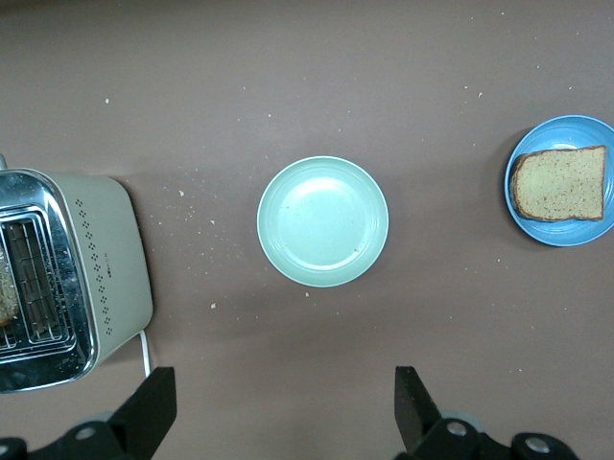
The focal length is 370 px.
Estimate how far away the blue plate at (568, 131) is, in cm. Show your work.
Real span ≈ 19.6 cm
Opposite edges: (559, 117), (559, 245)
Span in pixels = 245 - 117 = 128 px
Depth = focal length * real span / span in pixels = 370 * 19.6 / 128 = 56.7 cm
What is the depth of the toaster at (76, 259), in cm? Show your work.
Real span ≈ 24.4 cm
Opposite edges: (76, 174), (76, 379)
Span in pixels = 379 - 174 = 205 px
Depth = focal length * real span / span in pixels = 370 * 24.4 / 205 = 44.0 cm
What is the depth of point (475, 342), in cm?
61.1
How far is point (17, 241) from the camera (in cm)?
40.9
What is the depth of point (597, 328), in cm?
61.1
